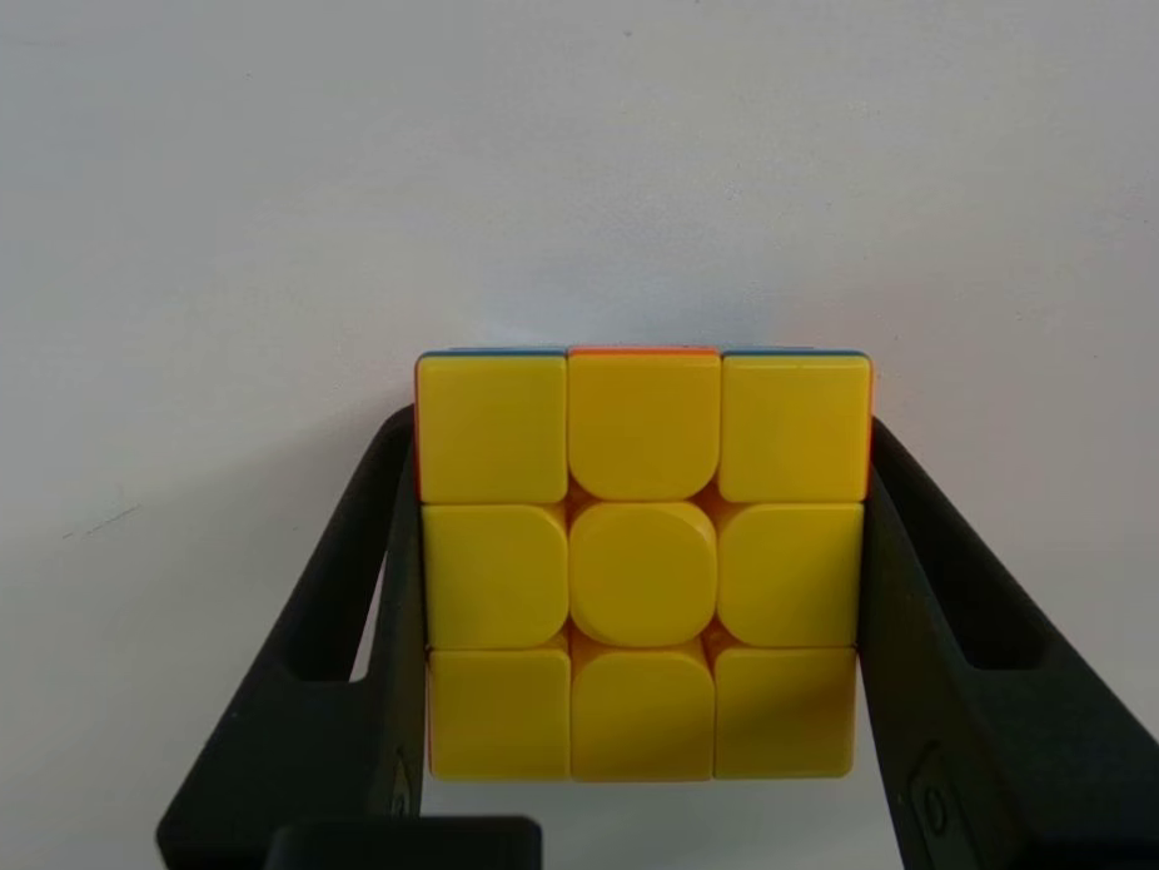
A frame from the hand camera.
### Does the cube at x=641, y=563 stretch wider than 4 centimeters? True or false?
False.

